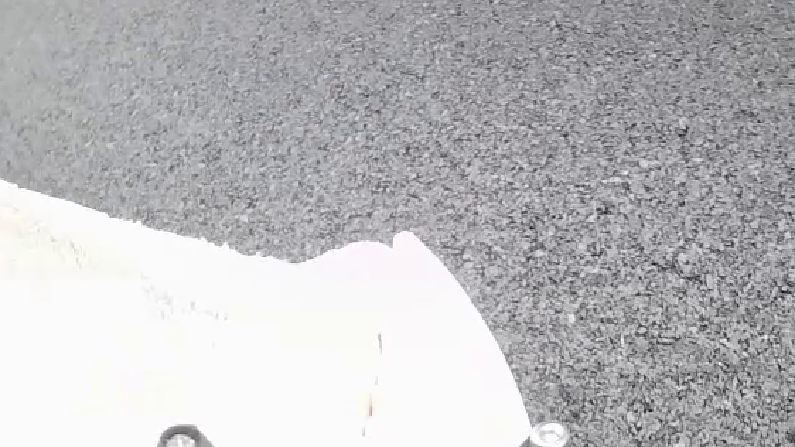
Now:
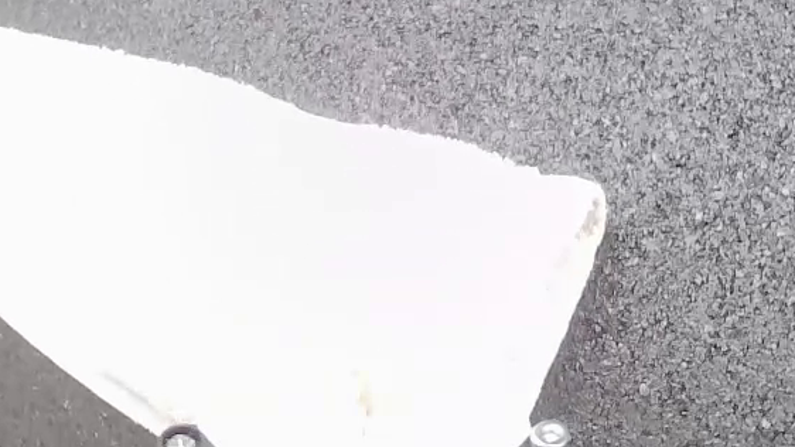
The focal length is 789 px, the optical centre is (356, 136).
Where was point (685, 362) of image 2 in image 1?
out of view
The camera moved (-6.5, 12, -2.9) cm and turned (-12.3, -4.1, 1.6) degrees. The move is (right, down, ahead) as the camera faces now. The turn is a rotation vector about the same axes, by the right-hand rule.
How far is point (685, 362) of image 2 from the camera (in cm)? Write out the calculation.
In image 1: out of view, so can't triangulate
Depth ~ 15.6 cm
